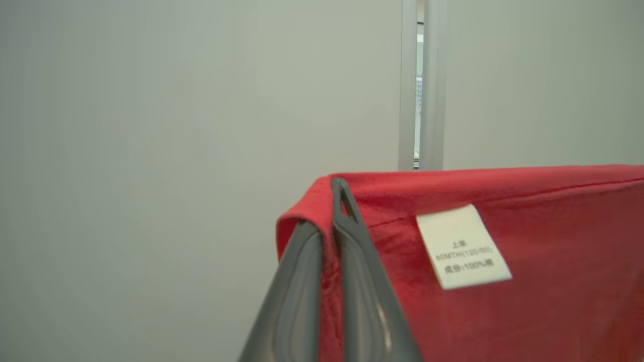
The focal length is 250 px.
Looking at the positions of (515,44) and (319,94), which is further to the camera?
(515,44)

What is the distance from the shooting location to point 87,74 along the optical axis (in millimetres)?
347

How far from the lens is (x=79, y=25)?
1.107 ft

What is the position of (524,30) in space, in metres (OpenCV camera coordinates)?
(0.369, -0.259, 0.427)

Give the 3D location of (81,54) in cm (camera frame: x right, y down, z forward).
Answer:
(-35.6, -17.5, 34.3)

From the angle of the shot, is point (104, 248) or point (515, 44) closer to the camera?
point (104, 248)

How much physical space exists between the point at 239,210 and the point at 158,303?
186 millimetres

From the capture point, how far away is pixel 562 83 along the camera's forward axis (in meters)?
0.447

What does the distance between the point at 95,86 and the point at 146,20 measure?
125mm

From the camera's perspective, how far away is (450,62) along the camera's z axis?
1.352ft

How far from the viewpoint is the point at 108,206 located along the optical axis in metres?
0.341

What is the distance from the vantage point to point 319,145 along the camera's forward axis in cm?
38.2

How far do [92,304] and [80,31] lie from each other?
1.326 feet

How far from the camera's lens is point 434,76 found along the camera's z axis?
412 millimetres

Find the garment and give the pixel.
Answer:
[502, 311]

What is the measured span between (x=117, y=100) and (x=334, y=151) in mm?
334

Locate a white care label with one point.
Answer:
[463, 247]

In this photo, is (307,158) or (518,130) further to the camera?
(518,130)

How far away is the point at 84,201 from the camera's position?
13.22 inches
